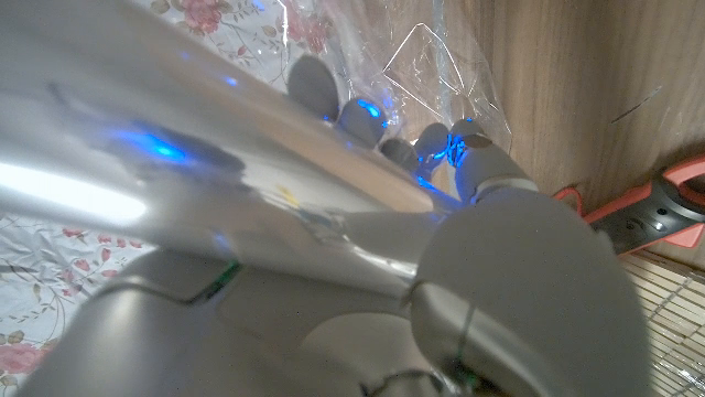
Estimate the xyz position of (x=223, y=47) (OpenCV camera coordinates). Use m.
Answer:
(-0.234, -0.258, 0.429)

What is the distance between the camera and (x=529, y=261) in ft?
0.19

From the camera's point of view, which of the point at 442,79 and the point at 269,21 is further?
the point at 269,21

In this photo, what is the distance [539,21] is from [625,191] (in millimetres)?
175

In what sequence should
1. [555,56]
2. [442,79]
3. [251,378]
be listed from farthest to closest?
[442,79], [555,56], [251,378]

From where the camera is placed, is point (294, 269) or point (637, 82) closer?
point (294, 269)

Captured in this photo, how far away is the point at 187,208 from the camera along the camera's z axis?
0.06 metres

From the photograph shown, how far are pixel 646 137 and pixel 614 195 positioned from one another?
61 mm

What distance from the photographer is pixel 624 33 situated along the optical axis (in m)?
0.19

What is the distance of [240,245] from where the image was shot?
0.06 meters

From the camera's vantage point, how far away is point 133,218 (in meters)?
0.06

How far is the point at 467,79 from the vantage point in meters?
0.32

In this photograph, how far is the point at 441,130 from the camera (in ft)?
0.43

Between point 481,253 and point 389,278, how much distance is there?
0.02 m

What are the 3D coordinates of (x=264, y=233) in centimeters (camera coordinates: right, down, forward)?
(-2.5, 0.6, 6.6)

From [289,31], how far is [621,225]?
0.57 meters

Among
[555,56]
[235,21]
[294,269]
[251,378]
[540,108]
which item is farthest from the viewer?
[235,21]

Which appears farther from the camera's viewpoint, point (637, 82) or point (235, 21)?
point (235, 21)

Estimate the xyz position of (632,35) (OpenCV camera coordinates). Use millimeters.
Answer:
(215, -123, 191)

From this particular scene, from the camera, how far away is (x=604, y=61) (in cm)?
21.0

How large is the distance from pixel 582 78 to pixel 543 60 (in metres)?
0.04

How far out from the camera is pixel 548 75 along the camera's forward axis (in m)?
0.25

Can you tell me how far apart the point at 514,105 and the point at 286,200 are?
0.32 meters
